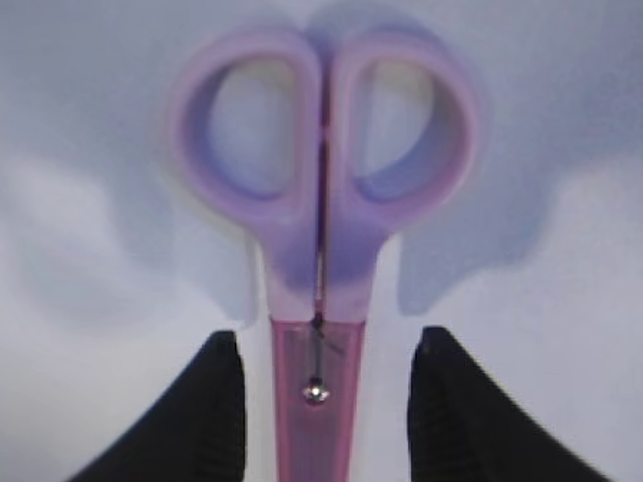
Query: Tell me how far it is between point (404,309) and the lilac-handled scissors at (325,229). Use millimetres. Return JSON.
Result: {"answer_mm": 27}
Query: How far is the lilac-handled scissors at (325,229) from where the picture was taken in millimetres? Return JSON.
Result: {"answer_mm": 129}
Query: Find the distance between point (19,7) and point (222,40). Use millimetres. Return JSON.
Result: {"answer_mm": 34}
Query: Work out how far point (574,415) is from the camera's viewpoint. Use millimetres. Return JSON.
Result: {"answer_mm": 155}
Query: Depth estimate for point (222,40), please. Use millimetres. Return JSON.
Result: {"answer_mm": 117}
Query: distance point (181,106) and point (574,415)
Use millimetres. Return JSON.
Result: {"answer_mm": 106}
